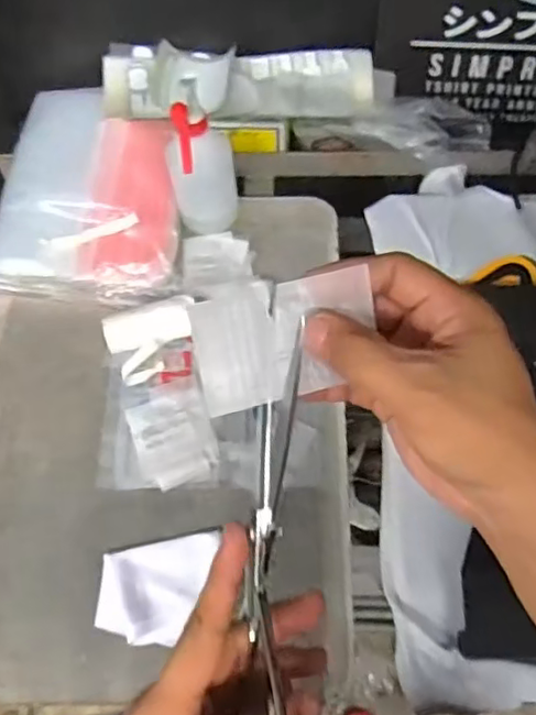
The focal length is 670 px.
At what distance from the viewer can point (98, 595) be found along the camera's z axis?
63.9cm

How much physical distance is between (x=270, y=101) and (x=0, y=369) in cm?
44.8

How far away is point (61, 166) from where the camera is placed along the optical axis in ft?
2.768

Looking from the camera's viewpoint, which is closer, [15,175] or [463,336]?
[463,336]

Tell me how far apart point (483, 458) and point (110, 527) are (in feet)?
1.598

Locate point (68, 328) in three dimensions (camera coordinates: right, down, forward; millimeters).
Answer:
(-225, -33, 760)

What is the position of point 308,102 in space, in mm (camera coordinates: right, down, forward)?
(50, -312, 807)

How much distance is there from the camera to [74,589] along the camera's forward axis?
0.648 m

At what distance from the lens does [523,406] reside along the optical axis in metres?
0.275

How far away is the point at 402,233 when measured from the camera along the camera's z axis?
808mm

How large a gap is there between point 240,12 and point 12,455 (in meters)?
0.599

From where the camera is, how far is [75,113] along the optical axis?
2.883ft

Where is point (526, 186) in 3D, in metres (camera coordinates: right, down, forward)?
(0.319, -0.211, 0.808)

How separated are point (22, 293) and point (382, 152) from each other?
47.2 cm

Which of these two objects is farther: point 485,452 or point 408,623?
point 408,623

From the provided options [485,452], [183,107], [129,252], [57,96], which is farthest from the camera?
[57,96]

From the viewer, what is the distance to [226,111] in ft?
2.670

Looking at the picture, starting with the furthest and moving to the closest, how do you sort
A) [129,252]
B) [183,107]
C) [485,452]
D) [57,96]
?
[57,96], [129,252], [183,107], [485,452]

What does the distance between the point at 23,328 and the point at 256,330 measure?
0.537 meters

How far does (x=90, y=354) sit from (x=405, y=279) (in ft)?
1.674

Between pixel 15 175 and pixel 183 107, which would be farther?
pixel 15 175

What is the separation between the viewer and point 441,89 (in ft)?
2.746

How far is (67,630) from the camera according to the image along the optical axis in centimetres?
63.0
